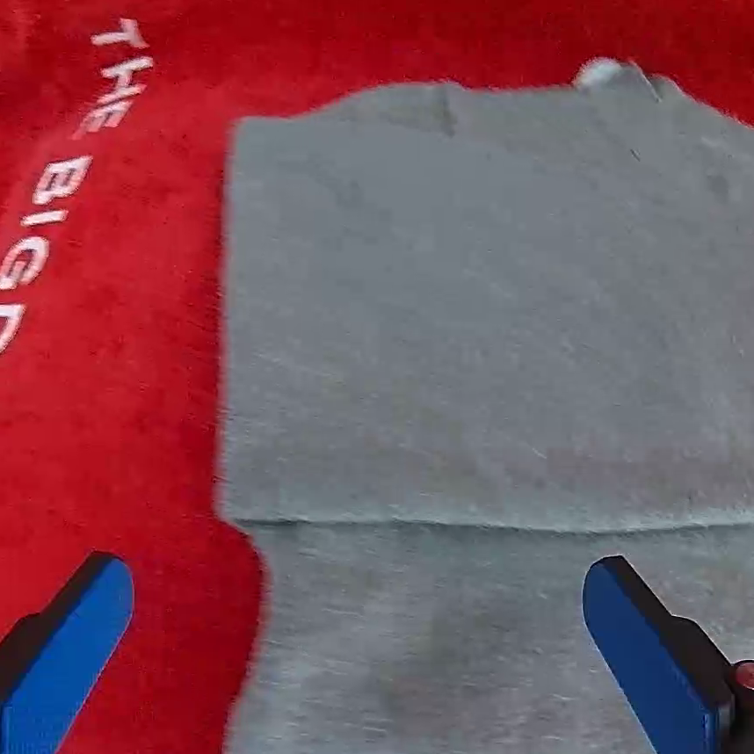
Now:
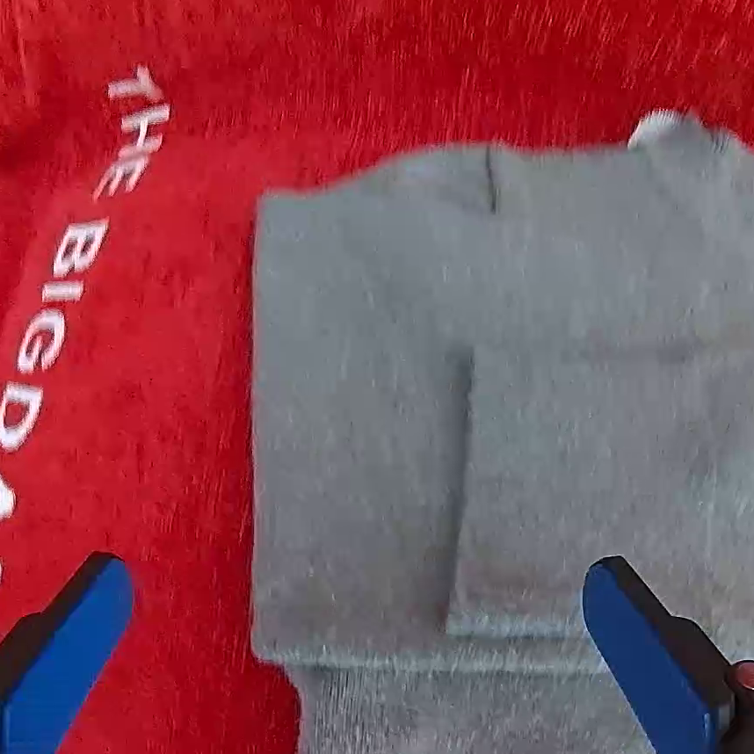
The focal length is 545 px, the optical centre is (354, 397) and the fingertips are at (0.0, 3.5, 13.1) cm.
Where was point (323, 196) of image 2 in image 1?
[295, 122]
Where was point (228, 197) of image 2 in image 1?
[205, 130]
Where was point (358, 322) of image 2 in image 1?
[324, 231]
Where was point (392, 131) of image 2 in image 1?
[357, 72]
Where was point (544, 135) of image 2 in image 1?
[495, 78]
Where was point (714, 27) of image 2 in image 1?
out of view
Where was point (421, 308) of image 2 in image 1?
[384, 220]
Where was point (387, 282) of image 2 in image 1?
[352, 198]
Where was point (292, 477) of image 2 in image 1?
[261, 367]
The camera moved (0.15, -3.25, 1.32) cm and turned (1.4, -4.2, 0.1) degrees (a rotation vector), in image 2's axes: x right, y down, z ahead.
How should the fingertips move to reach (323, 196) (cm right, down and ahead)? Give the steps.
Same point in image 1: (295, 122)
Lens distortion: too large to triangulate
Estimated depth ≈ 19.1 cm
Right of the camera ≈ -1.1 cm
Down from the camera ≈ -7.4 cm
From the fingertips = (right, down, depth) − fingertips = (-1.1, -7.4, 19.1) − (0.0, 3.5, 13.1) = (-1.1, -10.9, 6.0) cm
Would closing now pinch that exact spot? no
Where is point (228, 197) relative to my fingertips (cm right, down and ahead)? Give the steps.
Same point in image 1: (205, 130)
Lens distortion: too large to triangulate
Estimated depth ≈ 22.3 cm
Right of the camera ≈ -5.5 cm
Down from the camera ≈ -8.8 cm
From the fingertips = (right, down, depth) − fingertips = (-5.5, -8.8, 22.3) − (0.0, 3.5, 13.1) = (-5.5, -12.3, 9.2) cm
Would closing now pinch that exact spot? no
